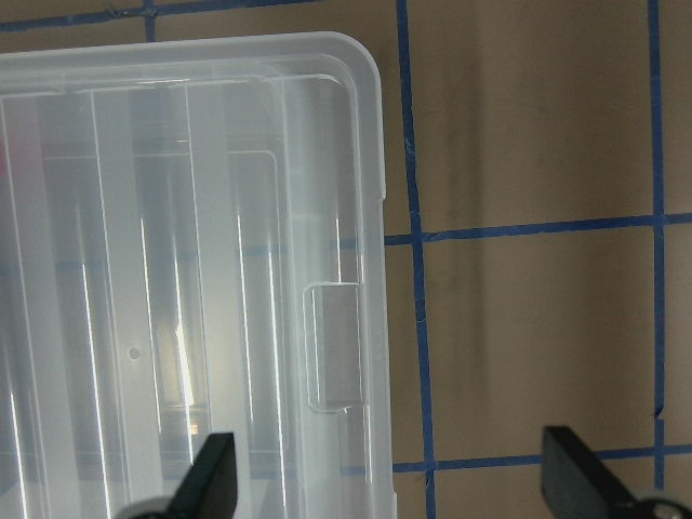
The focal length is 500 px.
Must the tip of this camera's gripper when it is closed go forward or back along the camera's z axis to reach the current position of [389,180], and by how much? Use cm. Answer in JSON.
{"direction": "forward", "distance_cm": 33.5}

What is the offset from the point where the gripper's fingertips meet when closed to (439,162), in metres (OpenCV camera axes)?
(0.078, -0.152, 0.332)

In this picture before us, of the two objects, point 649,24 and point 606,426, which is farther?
point 606,426

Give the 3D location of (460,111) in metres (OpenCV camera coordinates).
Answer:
(0.108, -0.143, 0.487)

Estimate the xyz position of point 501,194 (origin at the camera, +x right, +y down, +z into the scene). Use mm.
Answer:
(150, -64, 494)

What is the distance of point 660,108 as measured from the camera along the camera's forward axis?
18.96 inches

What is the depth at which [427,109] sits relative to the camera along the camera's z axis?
1.598 feet

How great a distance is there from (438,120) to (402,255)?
0.136 m

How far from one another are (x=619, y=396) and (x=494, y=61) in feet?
1.176

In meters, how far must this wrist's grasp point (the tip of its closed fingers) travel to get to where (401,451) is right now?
0.394

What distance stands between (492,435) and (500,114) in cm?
32.5

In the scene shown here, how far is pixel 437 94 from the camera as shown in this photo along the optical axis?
0.485 meters

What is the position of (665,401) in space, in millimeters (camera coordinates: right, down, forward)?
(325, 146, 512)

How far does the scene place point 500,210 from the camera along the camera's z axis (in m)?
0.496

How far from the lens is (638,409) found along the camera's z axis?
51.4 centimetres

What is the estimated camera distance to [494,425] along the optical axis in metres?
0.520

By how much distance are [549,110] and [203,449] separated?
0.463m

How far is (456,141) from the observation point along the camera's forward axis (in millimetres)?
490

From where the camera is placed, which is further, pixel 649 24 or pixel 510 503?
pixel 510 503

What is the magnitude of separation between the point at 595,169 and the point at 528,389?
0.754 ft

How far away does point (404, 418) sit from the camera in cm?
52.1

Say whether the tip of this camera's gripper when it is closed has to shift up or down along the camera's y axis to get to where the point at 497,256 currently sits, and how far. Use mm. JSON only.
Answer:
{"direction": "up", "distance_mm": 60}

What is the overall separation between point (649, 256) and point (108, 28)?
22.62 inches

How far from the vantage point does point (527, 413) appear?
51.8 cm
